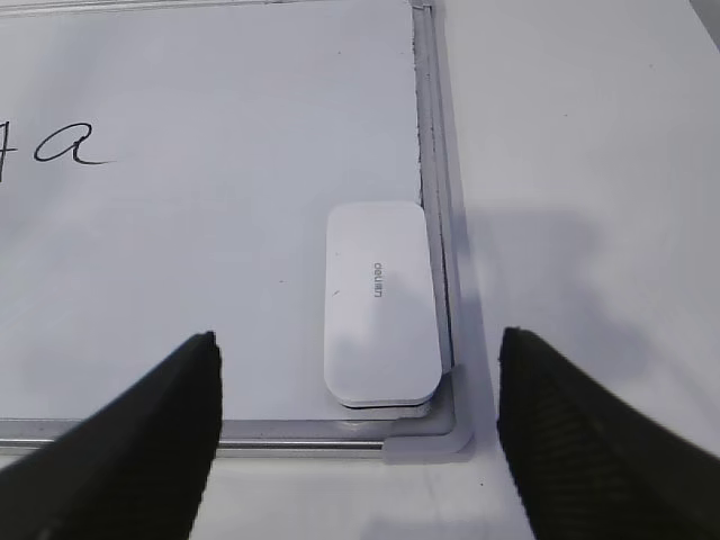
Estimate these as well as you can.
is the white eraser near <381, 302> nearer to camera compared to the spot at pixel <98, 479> No.
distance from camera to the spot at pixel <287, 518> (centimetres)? ~27.8 centimetres.
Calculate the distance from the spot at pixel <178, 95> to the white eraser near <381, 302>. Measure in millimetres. ~280 millimetres.
